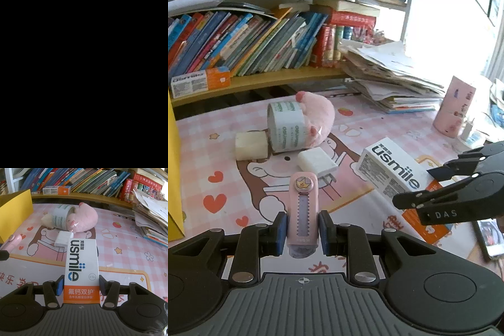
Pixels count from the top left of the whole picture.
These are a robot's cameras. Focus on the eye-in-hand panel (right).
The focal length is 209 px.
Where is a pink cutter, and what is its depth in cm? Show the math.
Pixel: (303, 205)
Opposite edges: (302, 258), (304, 171)
Span in pixels = √((304 − 302)² + (258 − 171)²) = 87 px
True span ≈ 6.0 cm
Depth = focal length × true span ÷ span in pixels = 209 × 6.0 ÷ 87 = 14.4 cm
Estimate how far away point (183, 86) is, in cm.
39.4
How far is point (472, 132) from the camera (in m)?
0.405
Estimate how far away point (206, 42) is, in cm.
39.7
